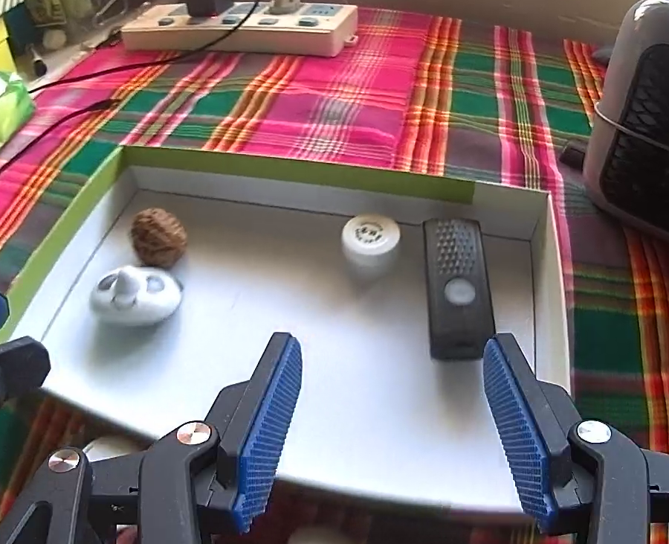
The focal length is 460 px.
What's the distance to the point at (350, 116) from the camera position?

About 301mm.

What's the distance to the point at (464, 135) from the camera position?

About 287mm.

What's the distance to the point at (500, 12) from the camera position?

About 448mm.

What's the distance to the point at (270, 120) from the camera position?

About 307mm.

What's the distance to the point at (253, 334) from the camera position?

About 204mm.

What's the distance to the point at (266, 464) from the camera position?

About 86mm.

